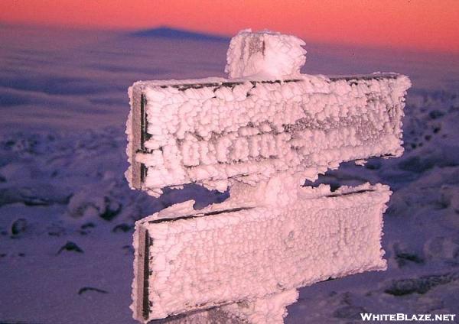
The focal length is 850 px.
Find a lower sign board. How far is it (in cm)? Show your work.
Location: (254, 250)
Endpoints: (135, 277), (380, 220)
Apparent size = √((380 - 135)² + (277 - 220)²) = 252 px
True size ≈ 45.0 cm
Depth = focal length × true size / apparent size = 850 × 45.0 / 252 = 151.8 cm
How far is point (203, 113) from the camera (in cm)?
135.8
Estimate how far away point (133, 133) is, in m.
1.34
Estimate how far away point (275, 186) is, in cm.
154.4
